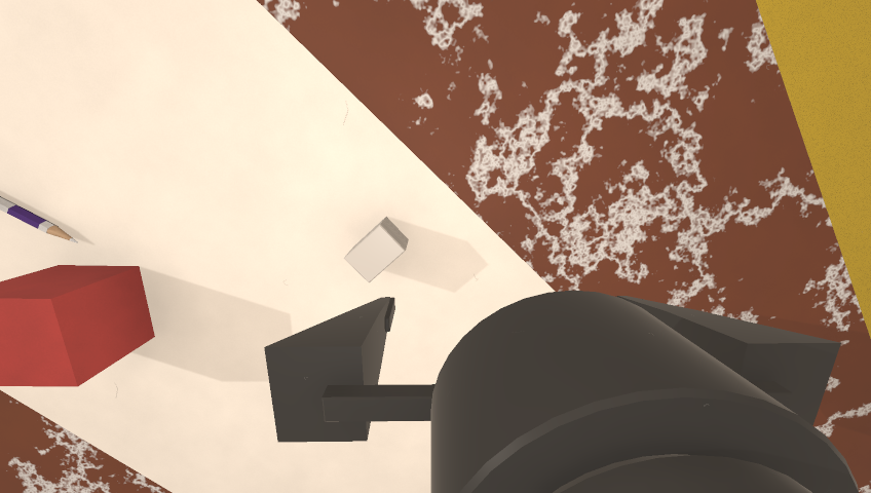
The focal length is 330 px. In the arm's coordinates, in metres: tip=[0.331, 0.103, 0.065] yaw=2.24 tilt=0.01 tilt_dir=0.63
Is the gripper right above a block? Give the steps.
Block: pixel (377, 250)
Where the gripper would land: (484, 264)
Error right in the image ~ -0.066 m
Error up in the image ~ 0.018 m
Image right, in the arm's axes = (cos(yaw), sin(yaw)) = (cos(2.24), sin(2.24)) = (-0.620, 0.784)
Image up, in the arm's axes = (-sin(yaw), cos(yaw)) = (-0.784, -0.620)
Move = error right * image right + error up * image up = -0.066 * (-0.620, 0.784) + 0.018 * (-0.784, -0.620) = (0.027, -0.063) m
New position = tip + move = (0.331, 0.103) + (0.027, -0.063) = (0.358, 0.040) m
Distance to move = sqrt(0.027**2 + (-0.063)**2) = 0.069 m
Lined up (within 0.02 m)? 0.069 >= 0.02, so no
